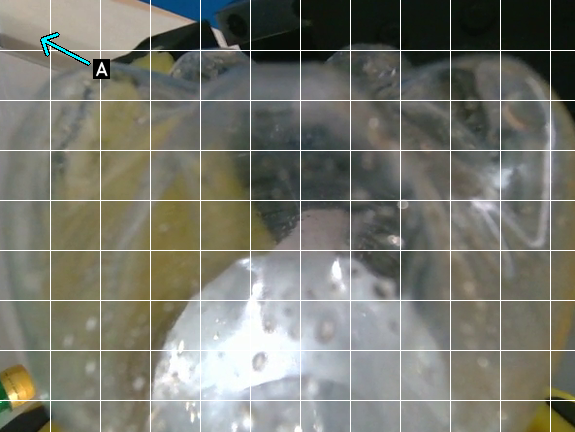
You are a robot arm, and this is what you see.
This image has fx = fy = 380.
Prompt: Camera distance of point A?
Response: Approx. 708 mm.

